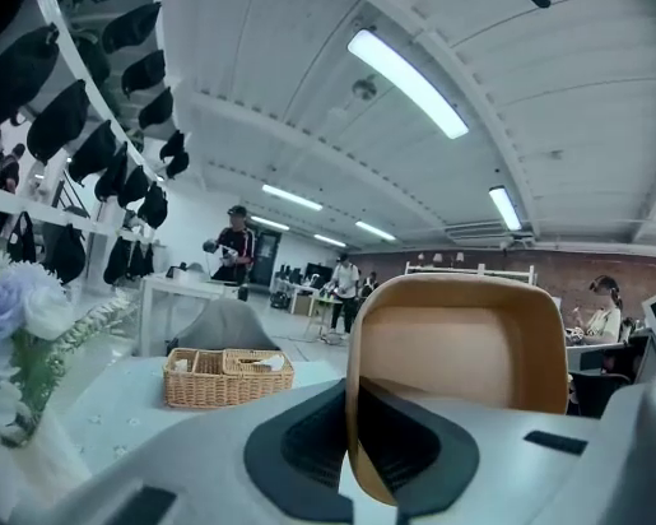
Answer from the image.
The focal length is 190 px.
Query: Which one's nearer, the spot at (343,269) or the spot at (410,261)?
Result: The spot at (343,269).
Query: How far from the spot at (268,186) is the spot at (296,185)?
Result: 0.70m.
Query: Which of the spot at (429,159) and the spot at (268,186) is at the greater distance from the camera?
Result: The spot at (268,186).
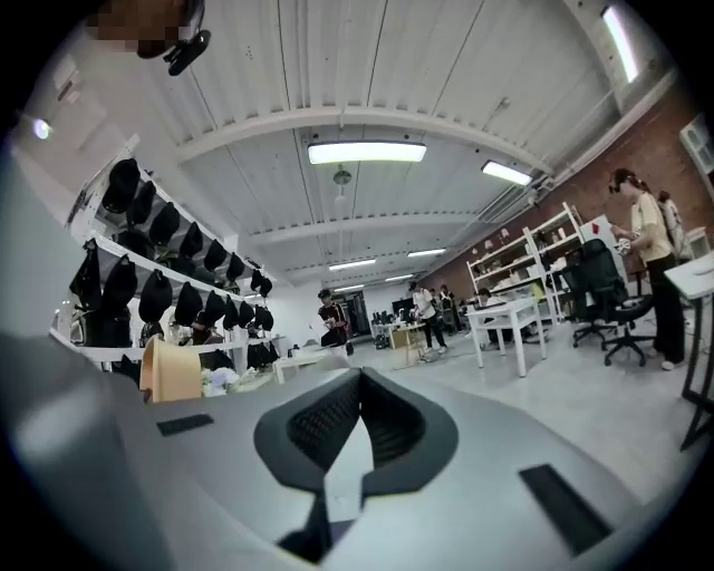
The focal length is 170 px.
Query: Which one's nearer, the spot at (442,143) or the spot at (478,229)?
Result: The spot at (442,143).
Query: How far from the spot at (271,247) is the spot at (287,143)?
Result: 2.28m.
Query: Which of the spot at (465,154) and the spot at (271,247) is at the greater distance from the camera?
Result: The spot at (271,247).
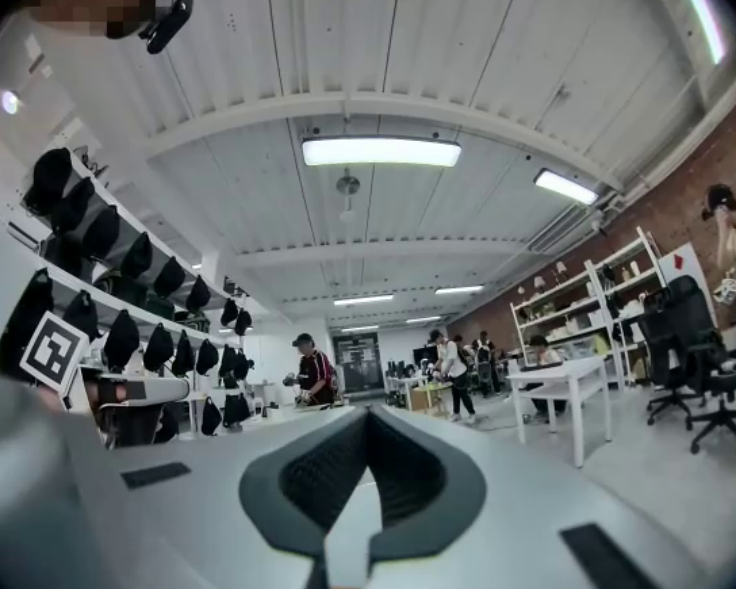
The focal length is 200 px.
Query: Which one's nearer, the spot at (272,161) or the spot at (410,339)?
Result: The spot at (272,161).
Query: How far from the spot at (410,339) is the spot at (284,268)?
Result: 3.25m.
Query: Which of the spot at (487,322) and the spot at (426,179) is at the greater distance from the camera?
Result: The spot at (487,322).
